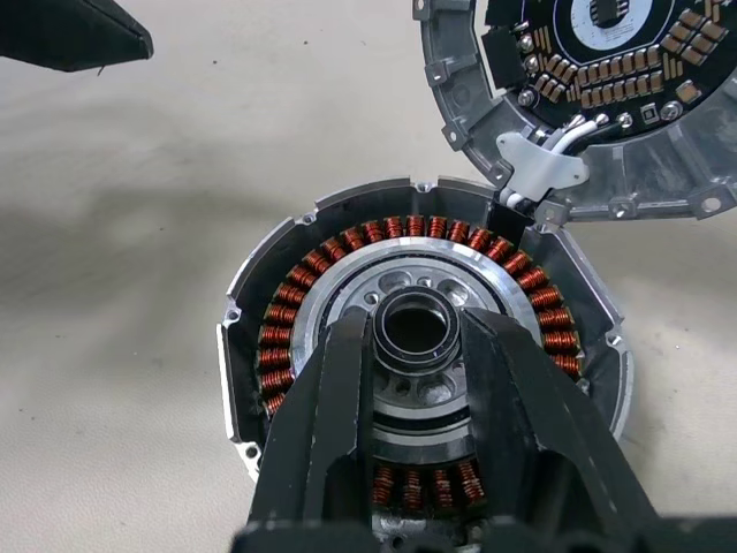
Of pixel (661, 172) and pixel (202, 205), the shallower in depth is pixel (661, 172).
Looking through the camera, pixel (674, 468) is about 4.4in away.
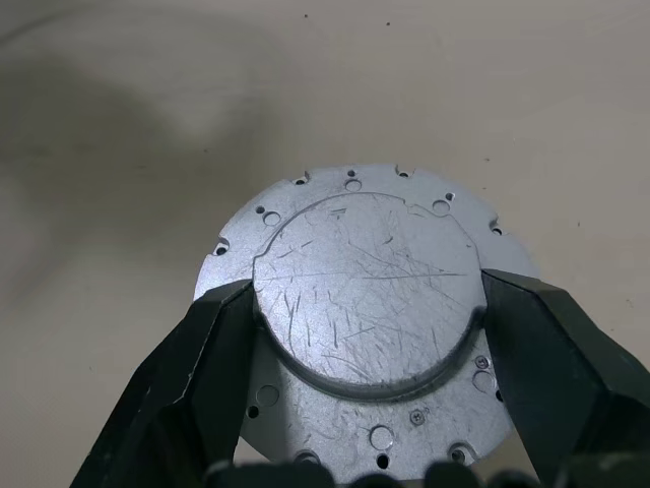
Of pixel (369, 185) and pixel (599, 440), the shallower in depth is pixel (599, 440).
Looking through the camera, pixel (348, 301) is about 3.7in away.
